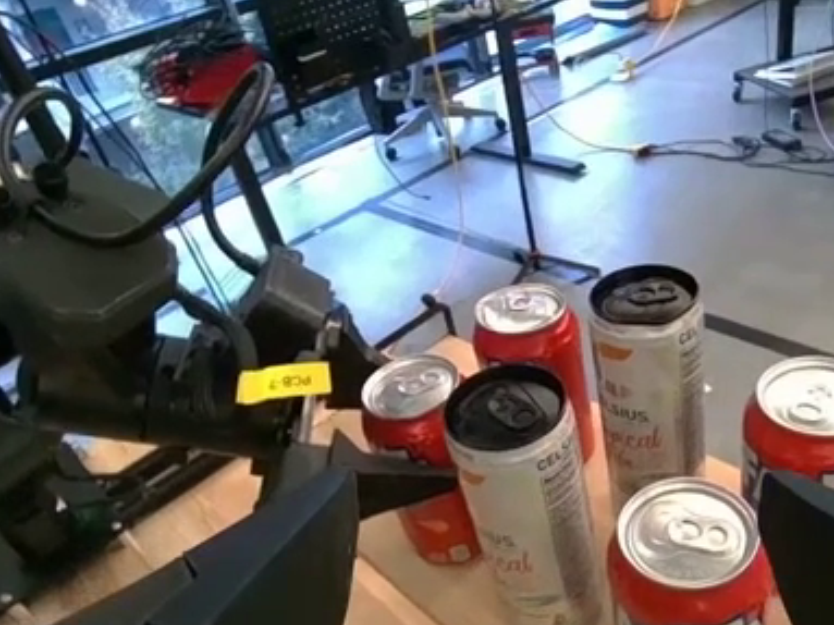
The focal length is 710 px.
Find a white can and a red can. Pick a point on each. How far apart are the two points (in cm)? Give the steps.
White can: at (508, 417), depth ≈ 29.8 cm
Red can: at (412, 384), depth ≈ 38.7 cm
Gap across the image ≈ 5.4 cm
Depth gap = 38.7 − 29.8 = 8.9 cm
Straight-line distance = √(gap across the image² + depth gap²) = √(5.4² + 8.9²) = 10.4 cm
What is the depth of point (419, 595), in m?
0.424
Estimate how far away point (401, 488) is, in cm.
36.2
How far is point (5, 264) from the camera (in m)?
0.266
